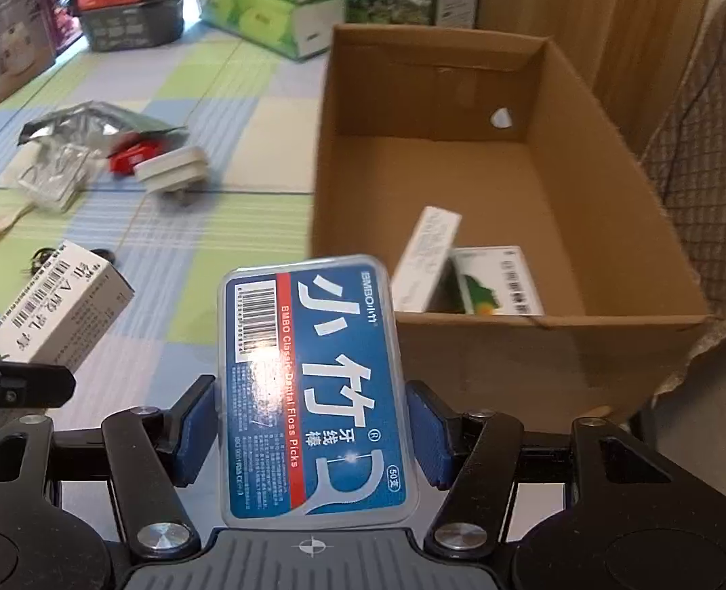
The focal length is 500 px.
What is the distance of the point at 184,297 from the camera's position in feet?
1.254

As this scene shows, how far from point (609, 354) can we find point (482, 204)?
0.804 ft

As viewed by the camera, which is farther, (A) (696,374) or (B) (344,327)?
(A) (696,374)

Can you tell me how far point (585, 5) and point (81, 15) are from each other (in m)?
0.810

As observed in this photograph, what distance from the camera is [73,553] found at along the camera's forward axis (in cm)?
4.9

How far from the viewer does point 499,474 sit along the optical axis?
0.251ft

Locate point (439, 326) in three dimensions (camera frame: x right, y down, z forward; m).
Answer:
(0.033, 0.014, 0.221)

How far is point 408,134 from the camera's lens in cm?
51.1

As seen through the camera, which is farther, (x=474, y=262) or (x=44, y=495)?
(x=474, y=262)

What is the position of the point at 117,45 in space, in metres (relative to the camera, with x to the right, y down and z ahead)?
(-0.372, -0.385, 0.650)

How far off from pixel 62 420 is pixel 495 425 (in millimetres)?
321

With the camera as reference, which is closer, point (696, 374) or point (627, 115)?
point (696, 374)

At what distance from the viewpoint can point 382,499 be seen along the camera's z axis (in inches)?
4.52

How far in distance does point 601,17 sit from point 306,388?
88.1 cm

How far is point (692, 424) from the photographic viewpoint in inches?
30.75

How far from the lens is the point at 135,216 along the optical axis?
0.440 m

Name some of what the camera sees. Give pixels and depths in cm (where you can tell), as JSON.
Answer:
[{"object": "open cardboard box", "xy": [449, 152], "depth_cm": 50.6}, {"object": "ointment box", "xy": [55, 315], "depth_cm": 18.4}, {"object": "clear dental floss pick case", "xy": [316, 389]}]

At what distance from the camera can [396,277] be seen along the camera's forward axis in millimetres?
307
